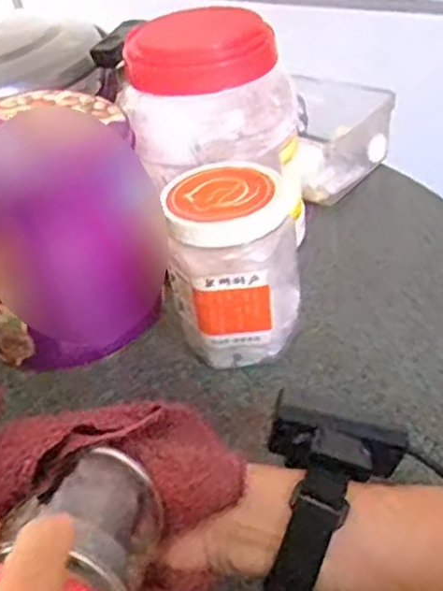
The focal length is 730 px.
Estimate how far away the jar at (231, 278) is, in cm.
53.0
